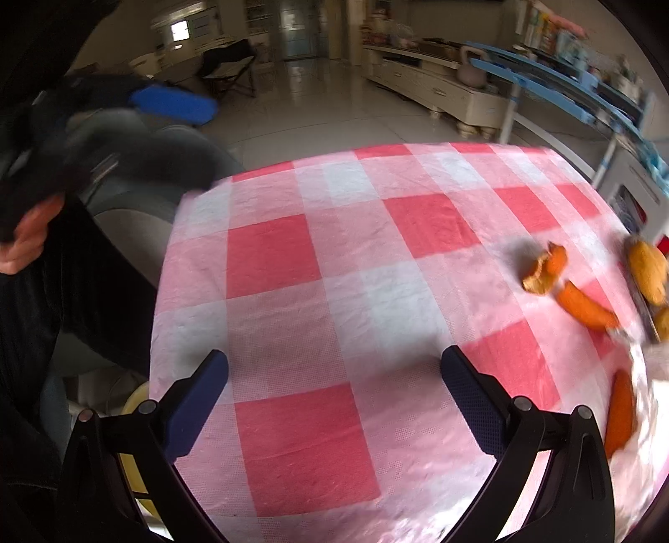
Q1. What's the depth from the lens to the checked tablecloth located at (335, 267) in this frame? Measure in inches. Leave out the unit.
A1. 5.5

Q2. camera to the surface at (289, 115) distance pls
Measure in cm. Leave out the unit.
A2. 140.8

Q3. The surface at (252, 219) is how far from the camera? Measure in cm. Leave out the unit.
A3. 16.3

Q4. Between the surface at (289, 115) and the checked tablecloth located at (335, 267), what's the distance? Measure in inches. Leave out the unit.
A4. 66.4

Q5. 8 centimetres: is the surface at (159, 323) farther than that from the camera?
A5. yes

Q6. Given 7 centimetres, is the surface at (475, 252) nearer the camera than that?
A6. no

